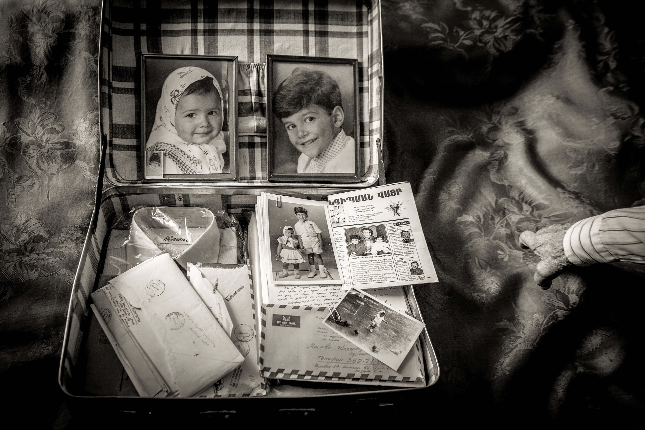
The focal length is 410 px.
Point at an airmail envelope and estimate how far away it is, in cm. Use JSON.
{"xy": [320, 349], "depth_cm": 52.7}
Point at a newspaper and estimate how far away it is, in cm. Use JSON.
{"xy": [380, 237], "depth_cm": 62.2}
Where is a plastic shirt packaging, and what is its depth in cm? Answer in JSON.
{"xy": [174, 237], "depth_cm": 63.1}
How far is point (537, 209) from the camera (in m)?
0.761
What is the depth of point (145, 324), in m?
0.524
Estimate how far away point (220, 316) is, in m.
0.549
